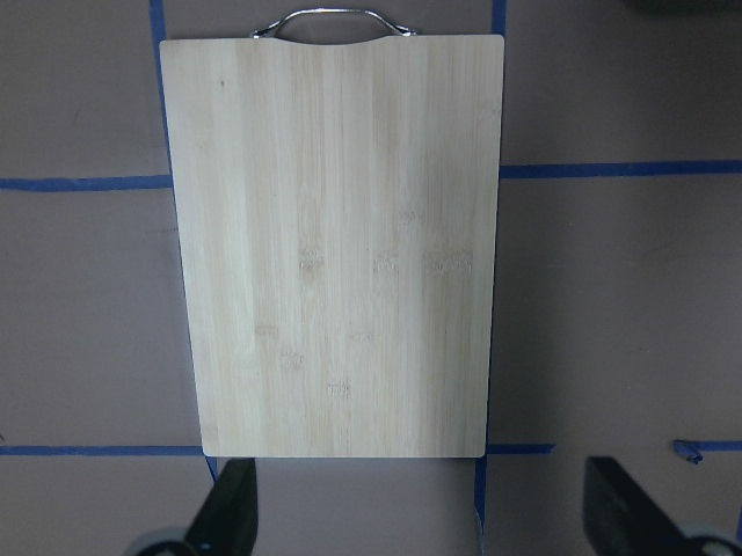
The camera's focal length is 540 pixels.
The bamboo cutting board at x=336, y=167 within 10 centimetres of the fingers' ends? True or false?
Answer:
false
